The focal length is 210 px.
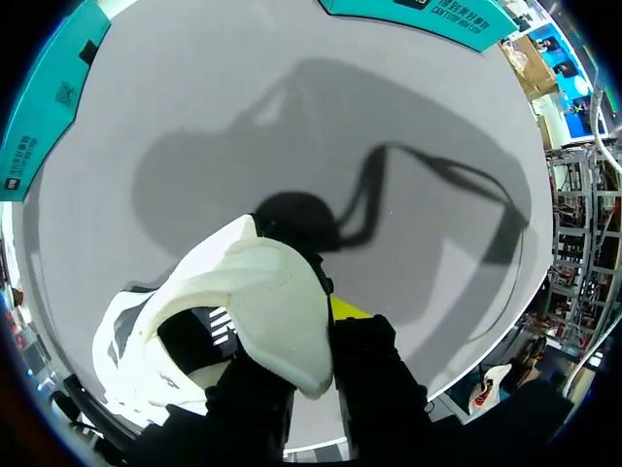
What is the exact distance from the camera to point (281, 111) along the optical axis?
0.16m

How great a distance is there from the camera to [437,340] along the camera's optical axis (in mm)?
208

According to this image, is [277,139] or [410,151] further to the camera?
[410,151]

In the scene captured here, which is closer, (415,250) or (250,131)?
(250,131)

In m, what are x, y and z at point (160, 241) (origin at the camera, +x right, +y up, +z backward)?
(-0.141, -0.016, -0.149)

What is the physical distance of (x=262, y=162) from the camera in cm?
16.2

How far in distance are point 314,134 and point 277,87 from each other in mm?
61

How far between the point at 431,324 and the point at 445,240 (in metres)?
0.10

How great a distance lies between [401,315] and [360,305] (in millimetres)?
55

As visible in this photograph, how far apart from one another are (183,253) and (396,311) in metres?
0.21

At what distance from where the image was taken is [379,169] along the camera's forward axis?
7.04 inches

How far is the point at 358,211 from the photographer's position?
17.7 centimetres

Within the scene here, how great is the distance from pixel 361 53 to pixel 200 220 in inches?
9.46

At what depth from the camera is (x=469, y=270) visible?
0.21m

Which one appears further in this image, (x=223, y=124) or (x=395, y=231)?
(x=395, y=231)

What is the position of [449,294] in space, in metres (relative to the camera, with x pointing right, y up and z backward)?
(0.165, -0.086, -0.205)

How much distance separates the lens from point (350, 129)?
0.566 feet

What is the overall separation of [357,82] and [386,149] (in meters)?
0.08

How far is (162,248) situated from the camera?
0.490ft

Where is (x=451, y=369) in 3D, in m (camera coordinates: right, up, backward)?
(0.229, -0.245, -0.225)

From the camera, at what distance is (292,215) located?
0.551 feet
